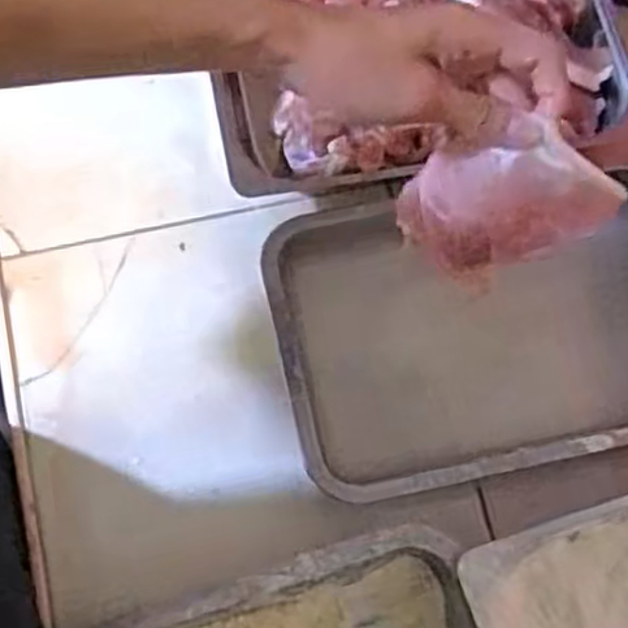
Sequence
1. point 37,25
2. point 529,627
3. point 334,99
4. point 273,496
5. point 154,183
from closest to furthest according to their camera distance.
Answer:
1. point 37,25
2. point 334,99
3. point 529,627
4. point 273,496
5. point 154,183

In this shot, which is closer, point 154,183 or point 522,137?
point 522,137

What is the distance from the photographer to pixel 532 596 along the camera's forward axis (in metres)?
0.509

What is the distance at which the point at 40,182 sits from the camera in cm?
66.2

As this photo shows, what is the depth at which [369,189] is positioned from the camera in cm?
61.9

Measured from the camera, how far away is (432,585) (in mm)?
548

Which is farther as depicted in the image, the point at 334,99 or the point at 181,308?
the point at 181,308

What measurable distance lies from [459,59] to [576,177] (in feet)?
0.280

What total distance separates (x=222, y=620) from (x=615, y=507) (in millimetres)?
256

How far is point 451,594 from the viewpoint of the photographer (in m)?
0.519

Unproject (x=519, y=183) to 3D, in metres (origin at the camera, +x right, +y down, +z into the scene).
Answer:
(0.110, -0.069, 0.461)

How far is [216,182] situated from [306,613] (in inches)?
12.78

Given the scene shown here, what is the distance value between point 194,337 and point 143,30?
266 mm

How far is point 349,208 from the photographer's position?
24.34 inches

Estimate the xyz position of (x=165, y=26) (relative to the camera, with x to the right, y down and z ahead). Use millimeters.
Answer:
(-69, -133, 404)

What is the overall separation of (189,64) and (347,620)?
35.2cm

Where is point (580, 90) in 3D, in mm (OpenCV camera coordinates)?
(200, -167, 652)

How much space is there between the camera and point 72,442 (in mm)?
595

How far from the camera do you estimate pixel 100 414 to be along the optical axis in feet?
1.980

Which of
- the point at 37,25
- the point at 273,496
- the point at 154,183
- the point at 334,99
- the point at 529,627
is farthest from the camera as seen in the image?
the point at 154,183

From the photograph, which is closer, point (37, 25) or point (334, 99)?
point (37, 25)

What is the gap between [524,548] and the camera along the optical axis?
1.690 ft

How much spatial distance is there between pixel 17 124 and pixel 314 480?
14.68 inches
